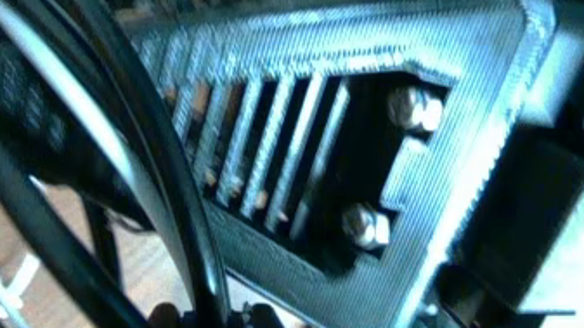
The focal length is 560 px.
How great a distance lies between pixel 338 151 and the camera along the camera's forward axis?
95 mm

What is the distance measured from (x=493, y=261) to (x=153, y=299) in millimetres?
300

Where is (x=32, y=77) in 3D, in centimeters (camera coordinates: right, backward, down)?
(-3.7, -7.5, -1.2)

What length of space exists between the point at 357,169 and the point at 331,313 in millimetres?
25

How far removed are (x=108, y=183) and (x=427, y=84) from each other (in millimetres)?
51

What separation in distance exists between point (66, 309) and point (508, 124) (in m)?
0.268

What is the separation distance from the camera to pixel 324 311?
98 mm

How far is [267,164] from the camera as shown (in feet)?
0.310

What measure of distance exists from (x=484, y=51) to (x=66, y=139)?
62 millimetres

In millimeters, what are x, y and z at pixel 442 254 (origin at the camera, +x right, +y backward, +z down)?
(24, -95, 14)

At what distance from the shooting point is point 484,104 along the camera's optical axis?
0.288 ft

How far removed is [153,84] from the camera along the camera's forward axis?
0.239 ft

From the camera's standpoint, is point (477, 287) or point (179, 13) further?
point (477, 287)

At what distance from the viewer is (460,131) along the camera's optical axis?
0.089 metres

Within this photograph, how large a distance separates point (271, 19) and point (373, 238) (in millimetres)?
39

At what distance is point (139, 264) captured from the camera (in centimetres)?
35.4

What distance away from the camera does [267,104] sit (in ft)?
0.290

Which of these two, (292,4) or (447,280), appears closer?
(292,4)

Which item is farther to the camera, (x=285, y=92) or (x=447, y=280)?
(x=447, y=280)

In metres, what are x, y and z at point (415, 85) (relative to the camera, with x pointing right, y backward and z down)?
(0.019, -0.090, -0.012)

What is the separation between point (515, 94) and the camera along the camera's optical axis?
3.48 inches
